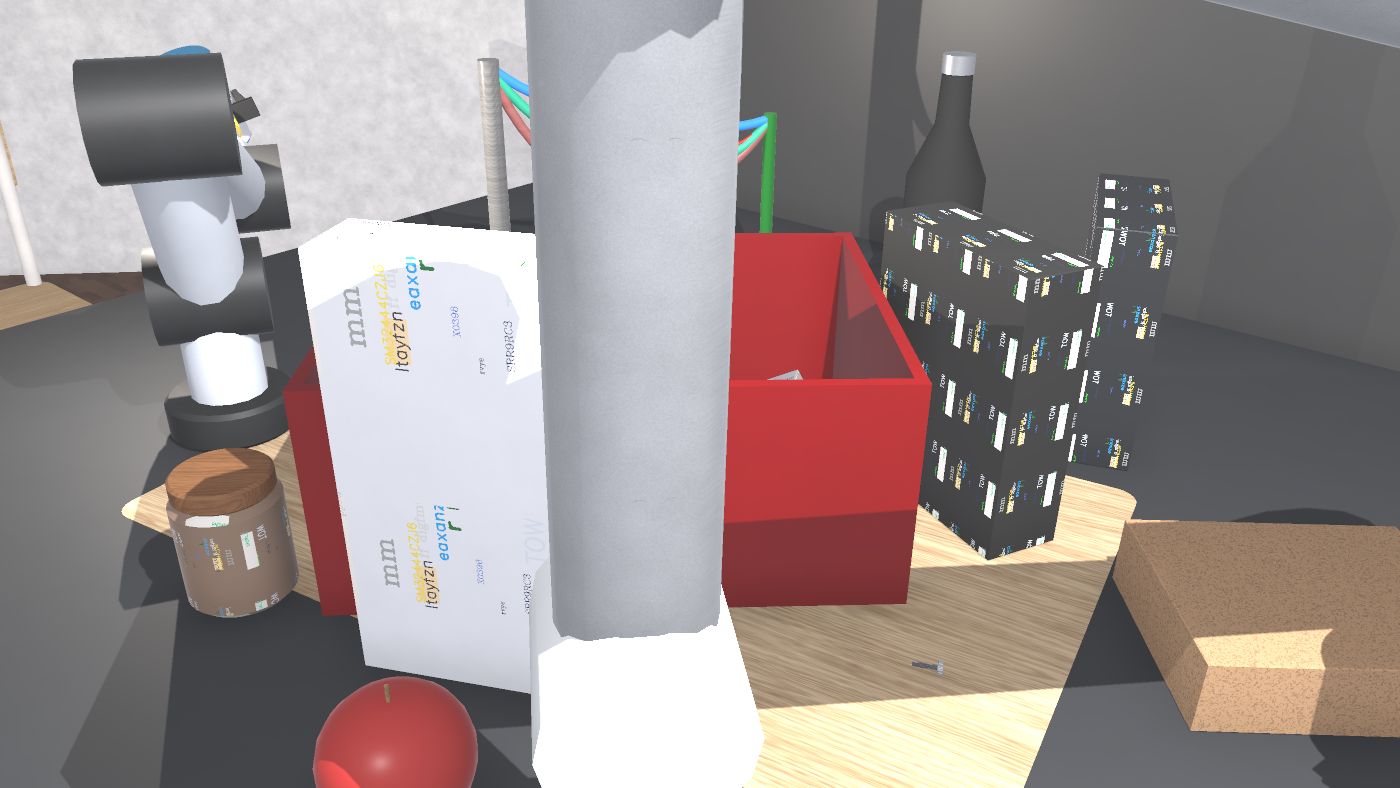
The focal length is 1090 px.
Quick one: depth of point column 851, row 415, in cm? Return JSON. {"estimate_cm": 69.1}
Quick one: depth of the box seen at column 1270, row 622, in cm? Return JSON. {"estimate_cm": 66.5}
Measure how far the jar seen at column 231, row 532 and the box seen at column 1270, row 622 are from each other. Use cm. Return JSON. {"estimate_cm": 65.2}
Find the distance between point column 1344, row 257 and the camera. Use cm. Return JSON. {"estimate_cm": 110.6}
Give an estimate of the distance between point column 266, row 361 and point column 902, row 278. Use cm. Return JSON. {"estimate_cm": 65.3}
